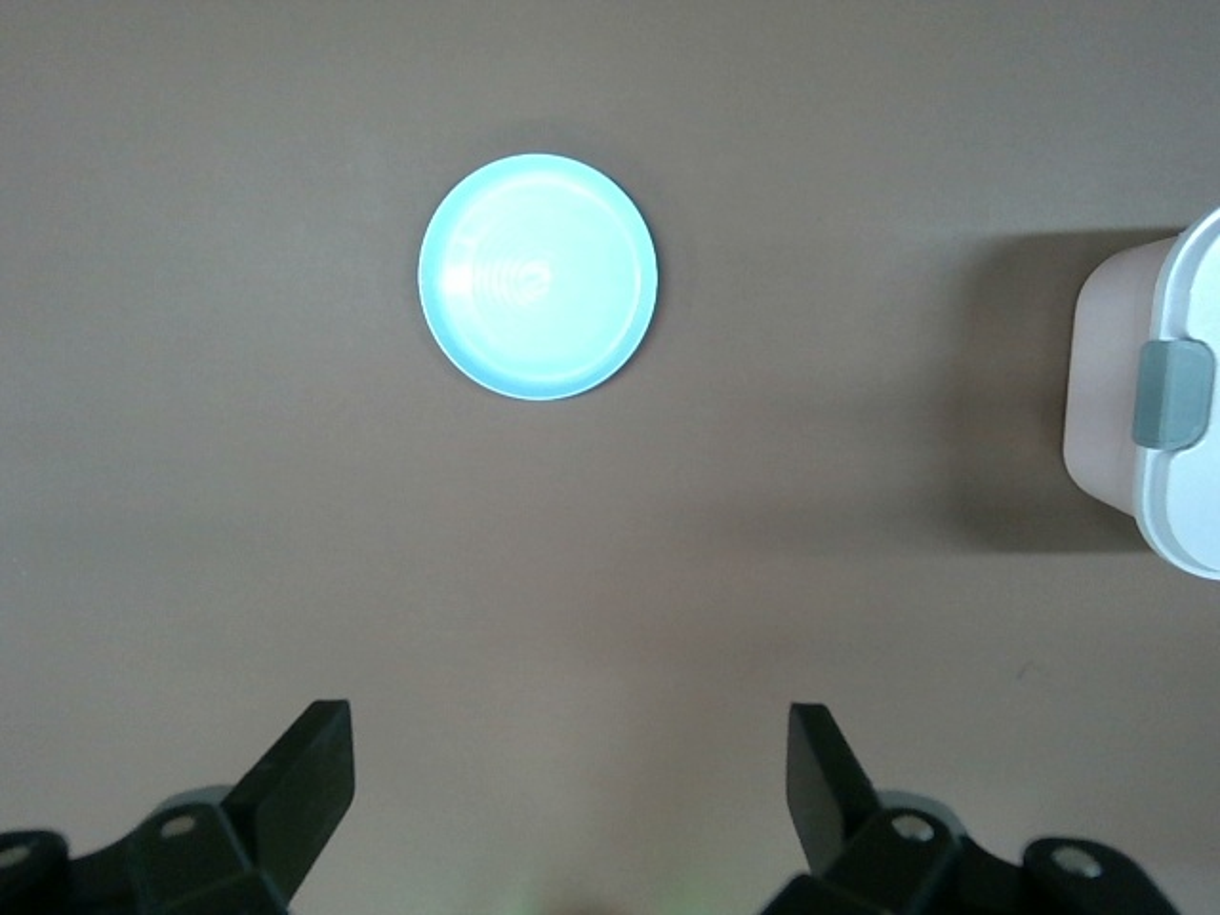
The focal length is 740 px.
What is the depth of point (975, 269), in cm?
57.6
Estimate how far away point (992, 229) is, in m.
0.570
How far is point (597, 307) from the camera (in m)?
0.586
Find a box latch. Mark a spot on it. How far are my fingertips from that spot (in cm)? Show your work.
Where the fingertips would meet: at (569, 745), depth ≈ 16.4 cm
Box latch: at (1169, 393), depth ≈ 43.6 cm
Ahead = object depth − fingertip depth = 43.6 − 16.4 = 27.2 cm
Right of the fingertips ≈ 34.0 cm
Down from the fingertips ≈ -10.5 cm
Straight-line distance = √(ahead² + right² + down²) = √(27.2² + 34.0² + (-10.5)²) = 44.8 cm
